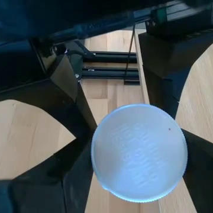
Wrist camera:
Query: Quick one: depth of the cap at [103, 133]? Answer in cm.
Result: 9.0 centimeters
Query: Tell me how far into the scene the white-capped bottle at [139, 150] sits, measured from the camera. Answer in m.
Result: 0.089 meters
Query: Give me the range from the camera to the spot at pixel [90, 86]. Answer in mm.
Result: 445 millimeters
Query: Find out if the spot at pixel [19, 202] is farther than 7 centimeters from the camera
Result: nope
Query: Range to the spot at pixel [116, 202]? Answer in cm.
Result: 30.7 centimeters
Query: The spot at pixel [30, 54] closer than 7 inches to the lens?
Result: yep
